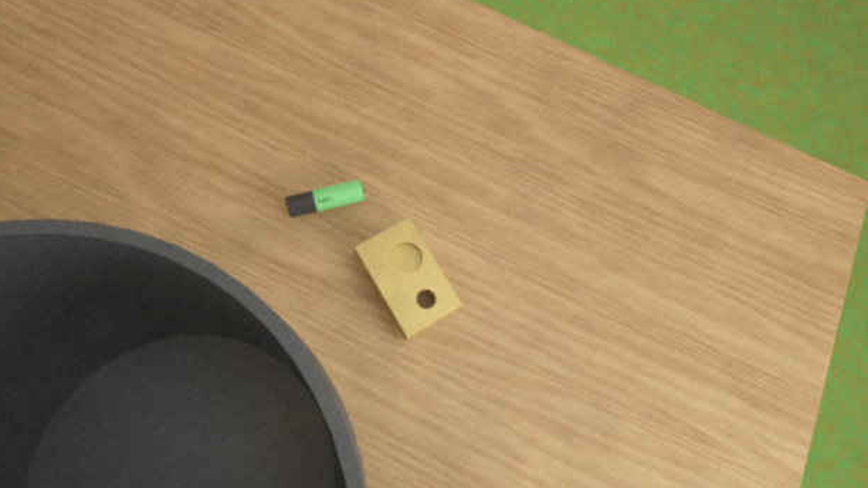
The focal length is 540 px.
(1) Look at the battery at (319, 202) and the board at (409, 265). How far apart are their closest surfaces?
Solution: 0.03 m.
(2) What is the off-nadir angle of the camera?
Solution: 16 deg.
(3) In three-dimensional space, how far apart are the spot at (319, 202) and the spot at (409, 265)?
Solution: 0.07 m.
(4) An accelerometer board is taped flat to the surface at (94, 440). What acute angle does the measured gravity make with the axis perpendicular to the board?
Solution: 0 deg.
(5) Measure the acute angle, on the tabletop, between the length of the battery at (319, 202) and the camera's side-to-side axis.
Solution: 17 deg.
